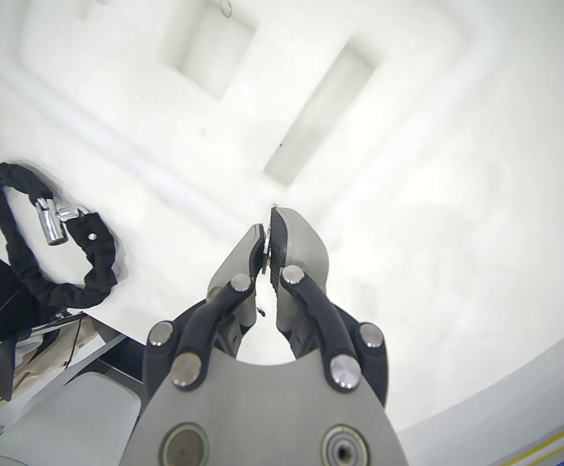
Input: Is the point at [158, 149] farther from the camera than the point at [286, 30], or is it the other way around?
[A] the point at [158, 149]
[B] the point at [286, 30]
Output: [A]
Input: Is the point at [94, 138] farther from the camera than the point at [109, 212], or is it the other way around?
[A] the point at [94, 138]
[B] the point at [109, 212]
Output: [B]
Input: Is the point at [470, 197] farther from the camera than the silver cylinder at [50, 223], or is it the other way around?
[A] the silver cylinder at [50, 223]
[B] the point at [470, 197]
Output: [A]
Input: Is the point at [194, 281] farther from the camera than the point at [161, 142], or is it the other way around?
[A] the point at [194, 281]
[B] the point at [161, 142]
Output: [A]
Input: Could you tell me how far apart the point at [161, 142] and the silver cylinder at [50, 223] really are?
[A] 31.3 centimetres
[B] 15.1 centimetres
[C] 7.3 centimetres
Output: [B]
